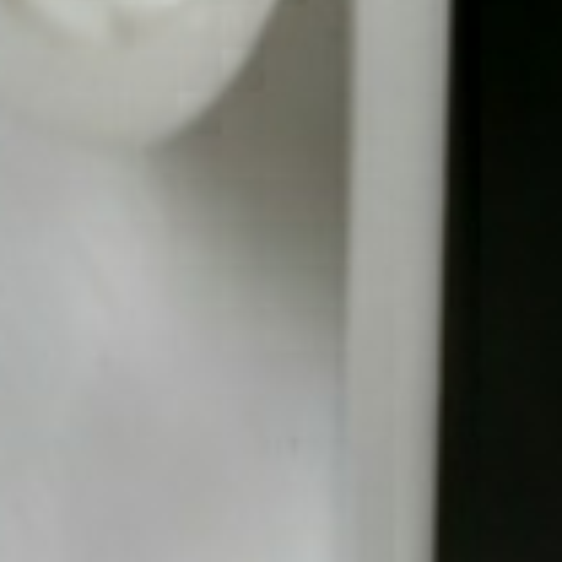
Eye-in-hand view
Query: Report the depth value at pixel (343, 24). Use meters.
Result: approx. 0.089 m
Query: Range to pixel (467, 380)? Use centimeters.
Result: approx. 9.0 cm
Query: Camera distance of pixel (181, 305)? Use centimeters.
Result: approx. 9.4 cm
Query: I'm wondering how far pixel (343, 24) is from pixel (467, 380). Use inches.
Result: approx. 1.0 in
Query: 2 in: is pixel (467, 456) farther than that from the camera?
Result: yes
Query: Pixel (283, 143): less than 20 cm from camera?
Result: yes
